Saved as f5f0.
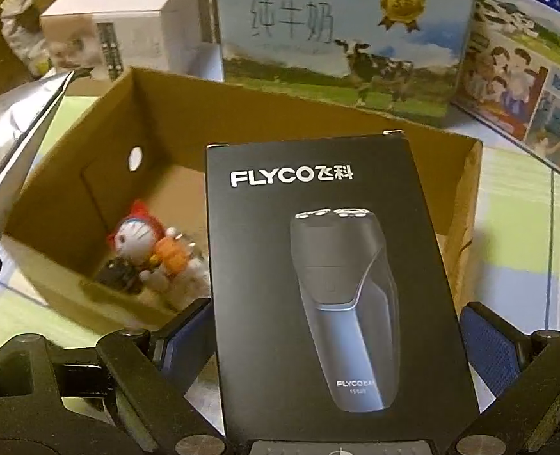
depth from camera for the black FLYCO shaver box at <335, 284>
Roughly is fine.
128 millimetres
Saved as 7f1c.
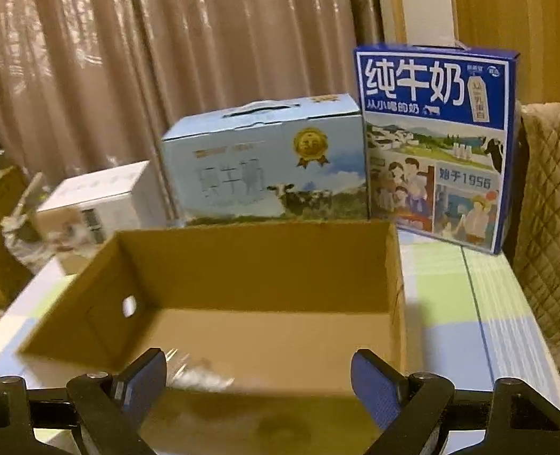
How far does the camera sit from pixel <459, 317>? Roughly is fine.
421 millimetres
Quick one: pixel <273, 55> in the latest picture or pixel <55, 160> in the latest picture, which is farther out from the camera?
Pixel <55, 160> in the latest picture
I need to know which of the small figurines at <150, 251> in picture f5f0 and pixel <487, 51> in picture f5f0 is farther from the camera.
Pixel <487, 51> in picture f5f0
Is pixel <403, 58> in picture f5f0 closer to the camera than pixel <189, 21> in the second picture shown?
Yes
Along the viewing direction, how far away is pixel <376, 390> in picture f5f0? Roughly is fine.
113 millimetres
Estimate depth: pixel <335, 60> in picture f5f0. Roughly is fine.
493 millimetres
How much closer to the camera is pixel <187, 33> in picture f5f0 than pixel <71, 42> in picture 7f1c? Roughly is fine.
722 millimetres
